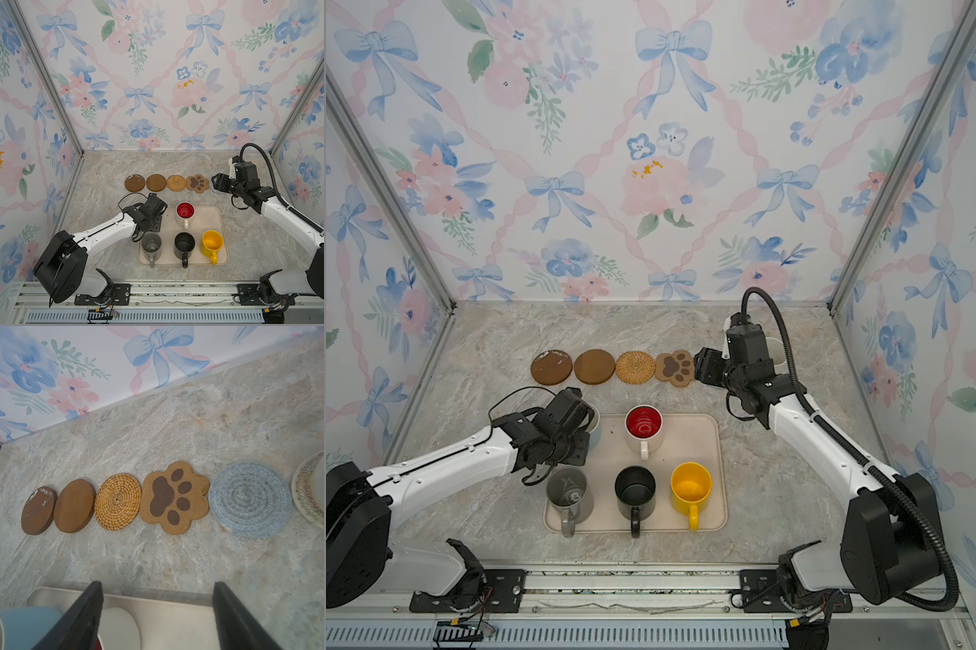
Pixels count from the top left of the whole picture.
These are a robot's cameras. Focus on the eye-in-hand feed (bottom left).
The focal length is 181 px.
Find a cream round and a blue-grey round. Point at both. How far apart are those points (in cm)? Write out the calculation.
Cream round: pixel (304, 494), depth ≈ 23.1 cm
Blue-grey round: pixel (249, 499), depth ≈ 25.6 cm
Difference across the image ≈ 5.9 cm
Depth difference = 25.6 - 23.1 = 2.5 cm
Straight-line distance = √(difference across the image² + depth difference²) = √(5.9² + 2.5²) = 6.4 cm
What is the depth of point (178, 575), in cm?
26.8
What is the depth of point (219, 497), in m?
0.274
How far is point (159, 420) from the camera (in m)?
0.381
